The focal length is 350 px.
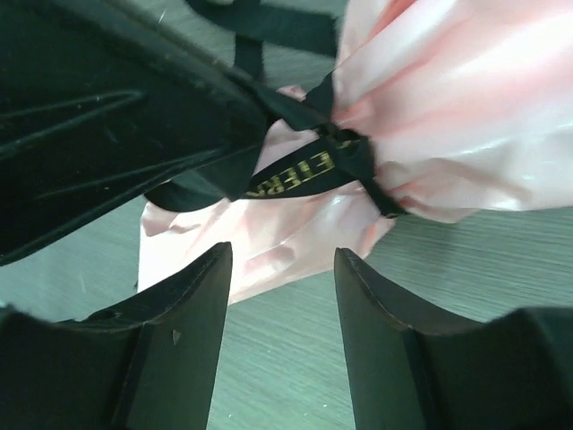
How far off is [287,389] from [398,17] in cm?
23.2

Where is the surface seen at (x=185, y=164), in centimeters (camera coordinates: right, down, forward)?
(-2.7, -1.3, 9.4)

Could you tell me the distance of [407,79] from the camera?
0.14 metres

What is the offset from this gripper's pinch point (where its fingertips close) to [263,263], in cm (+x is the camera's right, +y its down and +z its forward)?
(-0.9, 0.6, 2.4)

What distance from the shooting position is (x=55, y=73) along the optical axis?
0.217ft

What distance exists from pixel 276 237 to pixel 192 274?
0.222 ft

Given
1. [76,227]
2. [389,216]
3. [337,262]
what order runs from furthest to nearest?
1. [389,216]
2. [337,262]
3. [76,227]

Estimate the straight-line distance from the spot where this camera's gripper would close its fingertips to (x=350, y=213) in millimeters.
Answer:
39

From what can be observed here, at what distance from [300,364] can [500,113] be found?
192 mm

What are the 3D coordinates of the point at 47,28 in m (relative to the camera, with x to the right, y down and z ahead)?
(-0.042, -0.033, 0.061)

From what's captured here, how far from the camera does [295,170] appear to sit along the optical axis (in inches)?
5.88

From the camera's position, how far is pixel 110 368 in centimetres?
5.3

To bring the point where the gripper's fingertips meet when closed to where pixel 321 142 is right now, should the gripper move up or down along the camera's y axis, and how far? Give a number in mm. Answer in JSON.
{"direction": "up", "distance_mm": 47}

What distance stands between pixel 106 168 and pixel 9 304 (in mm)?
599

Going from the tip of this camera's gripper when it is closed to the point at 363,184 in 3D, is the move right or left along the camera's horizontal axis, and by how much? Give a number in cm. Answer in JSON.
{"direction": "right", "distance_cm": 3.5}

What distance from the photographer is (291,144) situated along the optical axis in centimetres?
15.9

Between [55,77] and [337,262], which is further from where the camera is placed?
[337,262]

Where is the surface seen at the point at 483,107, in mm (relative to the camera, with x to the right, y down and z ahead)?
(70, -38, 124)

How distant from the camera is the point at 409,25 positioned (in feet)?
0.43

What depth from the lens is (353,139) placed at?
143 mm

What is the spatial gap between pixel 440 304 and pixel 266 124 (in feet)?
0.47

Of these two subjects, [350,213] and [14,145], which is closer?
[14,145]

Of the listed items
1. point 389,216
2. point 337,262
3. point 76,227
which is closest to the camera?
point 76,227

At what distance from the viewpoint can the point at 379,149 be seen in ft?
0.47

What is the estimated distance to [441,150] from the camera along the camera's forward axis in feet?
0.43
